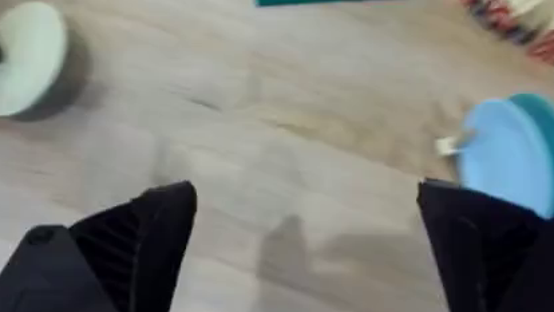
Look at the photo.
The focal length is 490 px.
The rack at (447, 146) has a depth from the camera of 17.2 in.
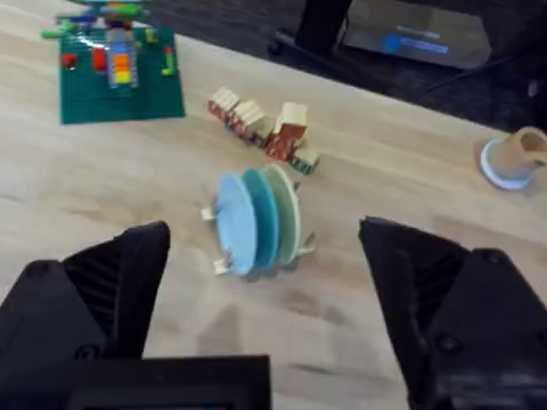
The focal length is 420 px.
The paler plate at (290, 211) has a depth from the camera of 17.2 in.
